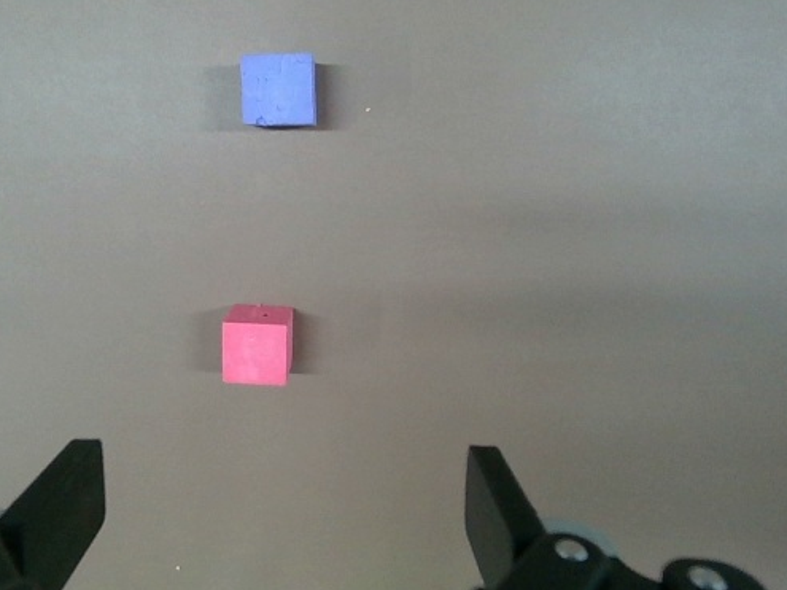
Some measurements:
left or right for the red cube located at (x=258, y=345)
Left.
In the approach direction, what's the distance between the fingertips and the red cube located at (x=258, y=345)?
About 39.9 centimetres.
